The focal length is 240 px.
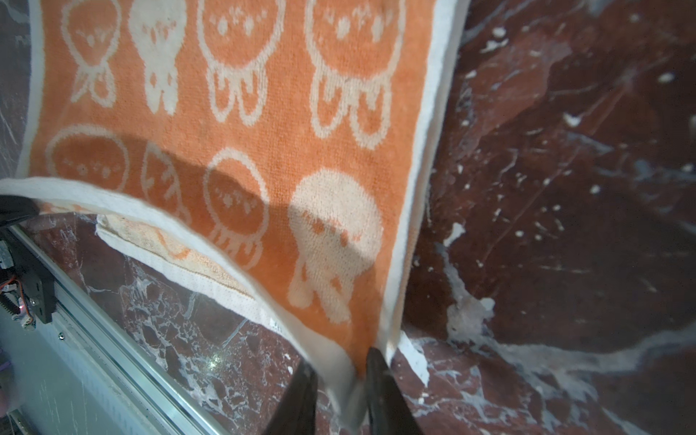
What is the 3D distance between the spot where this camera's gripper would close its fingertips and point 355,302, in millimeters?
24

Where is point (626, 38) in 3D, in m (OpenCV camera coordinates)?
(0.082, -0.048, 0.070)

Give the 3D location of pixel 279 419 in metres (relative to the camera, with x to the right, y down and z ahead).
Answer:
(-0.015, 0.048, 0.063)

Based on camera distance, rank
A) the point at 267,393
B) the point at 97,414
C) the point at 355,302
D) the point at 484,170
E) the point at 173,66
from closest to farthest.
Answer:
the point at 484,170, the point at 355,302, the point at 173,66, the point at 267,393, the point at 97,414

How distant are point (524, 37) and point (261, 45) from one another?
10.1cm

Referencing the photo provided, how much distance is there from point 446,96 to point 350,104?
36 mm

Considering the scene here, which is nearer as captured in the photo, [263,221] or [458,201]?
[458,201]

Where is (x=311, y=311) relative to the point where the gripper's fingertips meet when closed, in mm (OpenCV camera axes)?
(-12, -9, 23)

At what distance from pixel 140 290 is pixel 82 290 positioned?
4.59 inches

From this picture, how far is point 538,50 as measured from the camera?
0.078 metres

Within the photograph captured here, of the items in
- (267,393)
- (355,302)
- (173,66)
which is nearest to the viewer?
(355,302)

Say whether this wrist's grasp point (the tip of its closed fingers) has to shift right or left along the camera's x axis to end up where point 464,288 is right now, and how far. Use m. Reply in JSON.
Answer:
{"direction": "right", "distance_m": 0.053}

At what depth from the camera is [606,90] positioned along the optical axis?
74mm

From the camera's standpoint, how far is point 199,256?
15.9cm

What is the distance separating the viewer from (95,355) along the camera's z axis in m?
0.276

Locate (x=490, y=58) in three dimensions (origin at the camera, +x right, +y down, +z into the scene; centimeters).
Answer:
(5.2, -5.1, 8.3)

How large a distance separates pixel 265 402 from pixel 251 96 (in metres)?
0.180

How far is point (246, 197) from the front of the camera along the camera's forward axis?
12.9cm

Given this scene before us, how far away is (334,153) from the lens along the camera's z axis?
10.6cm

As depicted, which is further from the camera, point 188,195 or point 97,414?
point 97,414

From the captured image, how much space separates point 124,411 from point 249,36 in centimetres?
37.1

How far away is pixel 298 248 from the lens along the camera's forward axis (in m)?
0.121

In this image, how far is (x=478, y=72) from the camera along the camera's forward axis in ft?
0.280

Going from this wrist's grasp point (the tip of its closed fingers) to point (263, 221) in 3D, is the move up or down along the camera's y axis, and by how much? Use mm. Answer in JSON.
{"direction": "up", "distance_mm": 49}

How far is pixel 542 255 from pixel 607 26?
6.7 cm

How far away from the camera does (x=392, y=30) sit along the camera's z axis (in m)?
0.090

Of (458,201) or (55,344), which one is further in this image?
(55,344)
